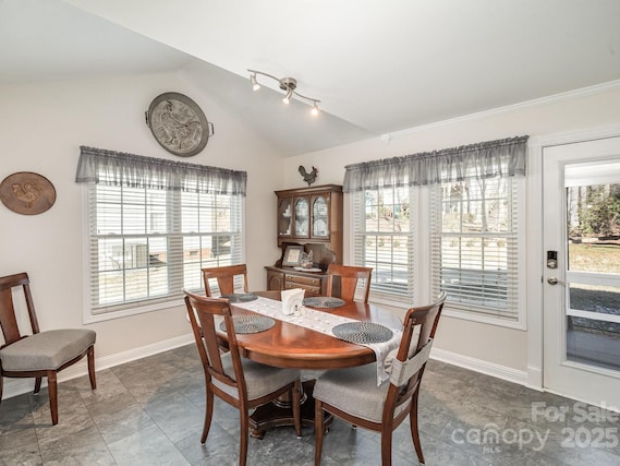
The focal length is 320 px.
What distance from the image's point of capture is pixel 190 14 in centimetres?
178

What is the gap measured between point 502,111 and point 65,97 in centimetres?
401

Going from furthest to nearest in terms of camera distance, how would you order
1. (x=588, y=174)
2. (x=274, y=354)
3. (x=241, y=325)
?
(x=588, y=174) → (x=241, y=325) → (x=274, y=354)

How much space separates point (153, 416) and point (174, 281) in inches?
65.4

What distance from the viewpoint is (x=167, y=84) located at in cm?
354

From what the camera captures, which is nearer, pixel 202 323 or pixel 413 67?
pixel 202 323

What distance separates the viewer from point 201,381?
287cm

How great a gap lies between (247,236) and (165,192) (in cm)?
126

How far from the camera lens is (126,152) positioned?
3.25 metres

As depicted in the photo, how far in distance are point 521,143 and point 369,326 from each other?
2.16 m

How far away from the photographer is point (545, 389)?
2828 millimetres

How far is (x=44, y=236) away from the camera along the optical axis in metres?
2.75

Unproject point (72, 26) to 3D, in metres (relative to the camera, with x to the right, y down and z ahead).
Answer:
(-1.66, -1.44, 2.16)

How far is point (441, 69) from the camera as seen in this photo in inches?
93.0

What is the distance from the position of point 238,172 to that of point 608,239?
12.3ft

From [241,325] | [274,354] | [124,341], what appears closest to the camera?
[274,354]

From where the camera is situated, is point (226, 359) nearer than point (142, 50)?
Yes

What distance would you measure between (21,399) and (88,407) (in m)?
0.63

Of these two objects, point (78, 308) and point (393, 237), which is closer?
point (78, 308)

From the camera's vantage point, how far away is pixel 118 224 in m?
3.23

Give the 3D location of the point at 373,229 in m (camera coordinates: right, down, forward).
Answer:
(0.77, -0.04, 3.97)

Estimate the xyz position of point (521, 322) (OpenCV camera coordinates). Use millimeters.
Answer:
(1879, 798, 2953)

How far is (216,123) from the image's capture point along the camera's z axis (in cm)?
403
